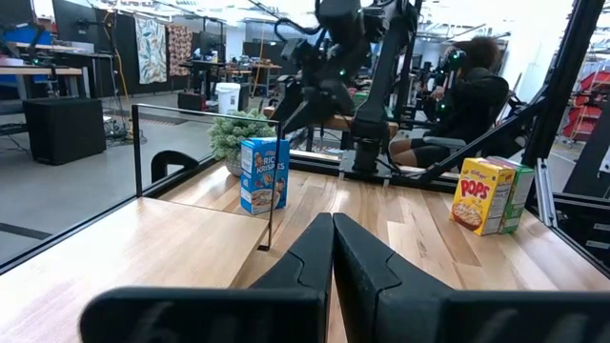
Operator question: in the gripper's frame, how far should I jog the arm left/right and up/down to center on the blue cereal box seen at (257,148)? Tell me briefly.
You'd move 3.6 in left and 3.0 in down.
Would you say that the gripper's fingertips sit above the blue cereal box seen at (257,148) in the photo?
No.
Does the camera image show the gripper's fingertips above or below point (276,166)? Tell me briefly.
The gripper's fingertips appear below point (276,166) in the camera image.
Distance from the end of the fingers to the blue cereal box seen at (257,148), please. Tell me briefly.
Roughly 16.2 in.
